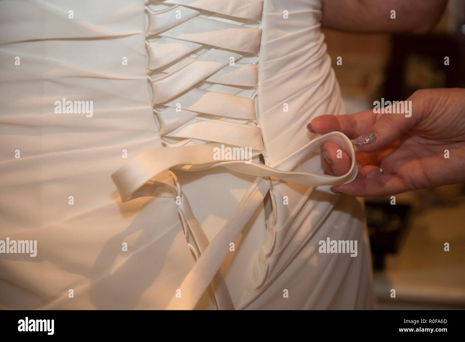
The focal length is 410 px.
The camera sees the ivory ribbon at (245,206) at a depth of 30.6 cm.
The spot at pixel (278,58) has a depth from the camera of 32.7 cm.
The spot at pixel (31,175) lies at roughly 29.7 cm from the camera.
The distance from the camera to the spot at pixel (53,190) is 29.7 cm.
